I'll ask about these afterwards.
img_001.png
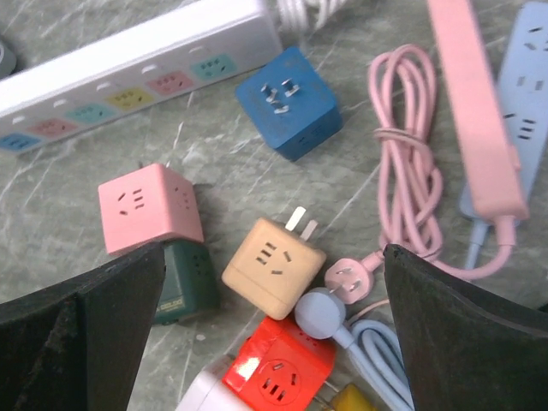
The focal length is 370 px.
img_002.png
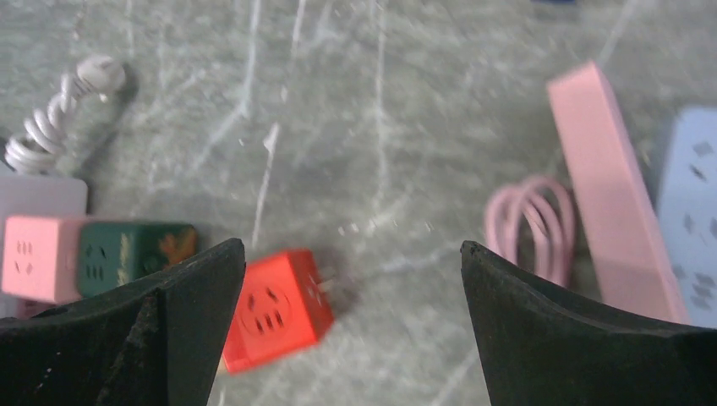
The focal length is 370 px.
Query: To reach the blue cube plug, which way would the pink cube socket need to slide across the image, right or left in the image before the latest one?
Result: Right.
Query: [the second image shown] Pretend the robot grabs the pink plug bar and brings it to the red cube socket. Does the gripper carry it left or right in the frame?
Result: Left.
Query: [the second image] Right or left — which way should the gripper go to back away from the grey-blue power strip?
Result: Left.
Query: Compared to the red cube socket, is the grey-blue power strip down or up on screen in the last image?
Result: Up.
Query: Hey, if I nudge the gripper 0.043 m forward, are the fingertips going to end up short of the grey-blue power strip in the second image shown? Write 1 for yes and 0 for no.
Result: 1
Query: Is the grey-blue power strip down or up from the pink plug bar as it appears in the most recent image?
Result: Up.
